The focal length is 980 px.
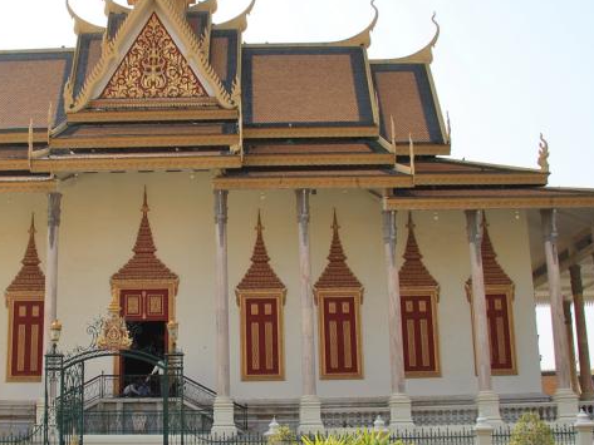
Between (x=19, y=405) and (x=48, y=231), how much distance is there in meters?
3.83

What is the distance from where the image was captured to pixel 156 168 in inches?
789

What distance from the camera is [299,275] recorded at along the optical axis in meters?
21.3

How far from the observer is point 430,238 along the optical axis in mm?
22549

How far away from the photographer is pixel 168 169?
2046 centimetres

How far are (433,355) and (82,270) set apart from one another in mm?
8020

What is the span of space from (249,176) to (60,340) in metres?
5.64

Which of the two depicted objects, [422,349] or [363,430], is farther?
[422,349]

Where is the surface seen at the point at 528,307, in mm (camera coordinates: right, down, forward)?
(5099, 1900, 22402)

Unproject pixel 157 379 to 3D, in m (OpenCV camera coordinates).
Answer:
(-2.99, 3.37, 20.81)

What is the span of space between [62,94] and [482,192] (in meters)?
10.5

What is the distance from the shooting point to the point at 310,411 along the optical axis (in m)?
18.7

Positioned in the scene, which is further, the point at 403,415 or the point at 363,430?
the point at 403,415

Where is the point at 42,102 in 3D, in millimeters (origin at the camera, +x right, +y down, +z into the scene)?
(-6336, -3011, 23892)

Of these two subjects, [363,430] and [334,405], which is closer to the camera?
[363,430]

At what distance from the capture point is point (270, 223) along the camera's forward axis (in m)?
22.3

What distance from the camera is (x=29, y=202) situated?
22009 mm

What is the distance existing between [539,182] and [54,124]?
11.0 meters

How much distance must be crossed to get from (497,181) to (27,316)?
10.7 m

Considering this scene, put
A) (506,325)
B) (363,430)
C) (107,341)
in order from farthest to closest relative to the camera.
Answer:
1. (506,325)
2. (107,341)
3. (363,430)

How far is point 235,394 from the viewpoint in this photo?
21.1m

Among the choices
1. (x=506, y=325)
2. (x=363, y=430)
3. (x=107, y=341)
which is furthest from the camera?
(x=506, y=325)

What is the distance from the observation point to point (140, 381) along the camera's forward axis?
20.9 meters
